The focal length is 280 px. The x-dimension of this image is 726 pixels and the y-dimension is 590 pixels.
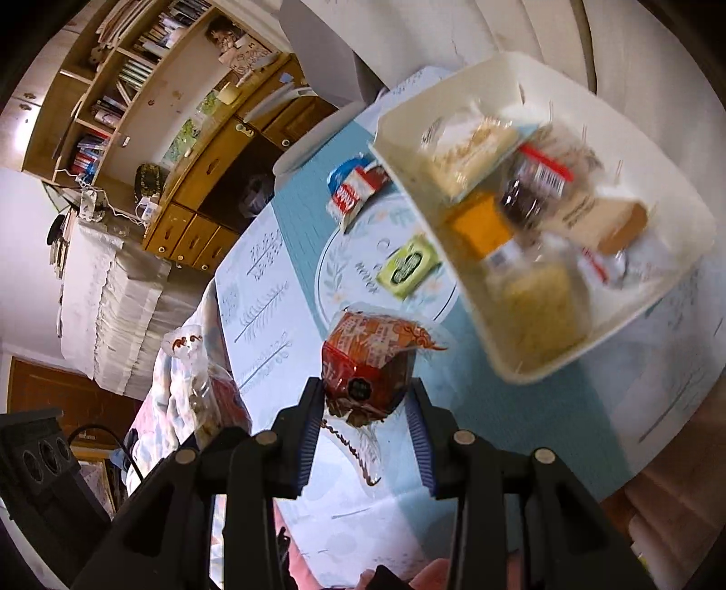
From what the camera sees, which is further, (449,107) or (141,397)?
(141,397)

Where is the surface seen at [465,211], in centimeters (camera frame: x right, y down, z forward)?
(8.6, -8.5, 21.5)

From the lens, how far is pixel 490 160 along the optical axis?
0.717 feet

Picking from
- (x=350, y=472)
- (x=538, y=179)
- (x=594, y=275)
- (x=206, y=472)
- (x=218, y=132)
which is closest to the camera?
(x=206, y=472)

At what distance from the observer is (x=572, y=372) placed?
19.4 centimetres

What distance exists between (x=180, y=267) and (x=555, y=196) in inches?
67.38

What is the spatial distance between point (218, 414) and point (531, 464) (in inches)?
5.20

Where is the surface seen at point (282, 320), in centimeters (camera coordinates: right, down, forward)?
(-12.2, 1.3, 40.5)

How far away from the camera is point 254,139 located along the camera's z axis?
997 millimetres

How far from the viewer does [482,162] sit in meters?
0.223

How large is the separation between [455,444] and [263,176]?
1.739 m

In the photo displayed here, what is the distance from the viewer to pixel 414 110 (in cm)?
26.7

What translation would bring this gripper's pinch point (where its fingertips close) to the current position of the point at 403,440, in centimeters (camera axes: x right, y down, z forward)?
(4.0, 9.7, 13.7)

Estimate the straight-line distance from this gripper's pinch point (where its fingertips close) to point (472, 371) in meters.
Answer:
0.158

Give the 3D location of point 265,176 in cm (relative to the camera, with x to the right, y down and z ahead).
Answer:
(-58.9, -80.8, 145.9)

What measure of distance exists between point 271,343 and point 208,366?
0.291 m

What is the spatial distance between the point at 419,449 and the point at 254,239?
515mm

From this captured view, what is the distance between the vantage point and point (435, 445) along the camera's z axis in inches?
2.98

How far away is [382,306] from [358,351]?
0.686 ft

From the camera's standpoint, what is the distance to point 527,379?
0.147 metres

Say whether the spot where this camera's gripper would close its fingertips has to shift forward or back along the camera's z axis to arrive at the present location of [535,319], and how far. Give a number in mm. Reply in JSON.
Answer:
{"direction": "forward", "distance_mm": 52}

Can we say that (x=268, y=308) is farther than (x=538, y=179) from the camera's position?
Yes

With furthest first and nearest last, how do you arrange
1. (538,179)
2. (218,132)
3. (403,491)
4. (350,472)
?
(218,132), (350,472), (403,491), (538,179)

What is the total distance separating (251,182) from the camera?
1.471 m

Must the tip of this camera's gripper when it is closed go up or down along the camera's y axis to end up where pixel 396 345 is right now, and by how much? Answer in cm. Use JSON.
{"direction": "up", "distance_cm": 2.3}

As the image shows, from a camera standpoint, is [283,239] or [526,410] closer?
[526,410]

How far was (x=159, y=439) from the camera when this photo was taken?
0.832 metres
